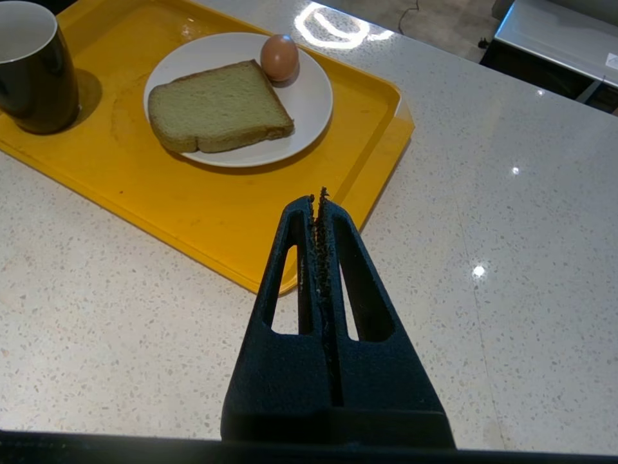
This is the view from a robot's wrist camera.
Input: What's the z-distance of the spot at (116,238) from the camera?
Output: 36.7cm.
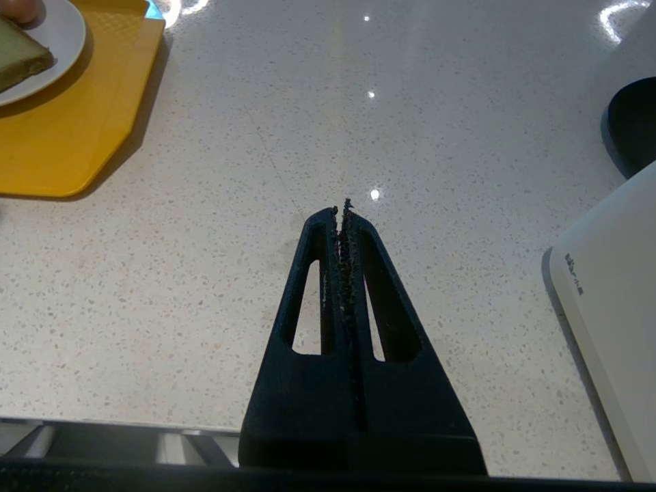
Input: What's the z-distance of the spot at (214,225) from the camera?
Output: 39.4cm.
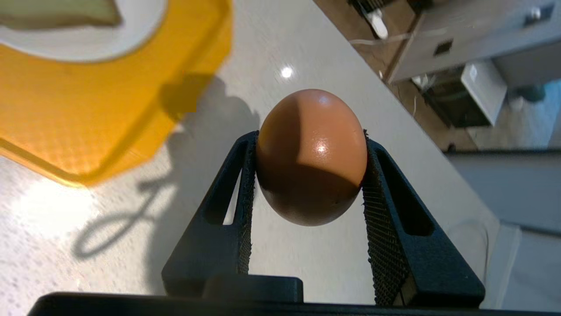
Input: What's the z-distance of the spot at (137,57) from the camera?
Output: 32.6cm.
